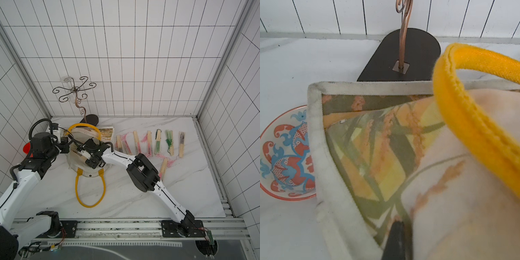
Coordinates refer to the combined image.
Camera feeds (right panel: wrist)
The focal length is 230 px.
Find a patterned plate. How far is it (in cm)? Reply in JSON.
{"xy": [283, 155], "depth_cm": 30.0}
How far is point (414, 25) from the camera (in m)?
0.490
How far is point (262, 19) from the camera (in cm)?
45.8
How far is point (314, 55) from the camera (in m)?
0.442
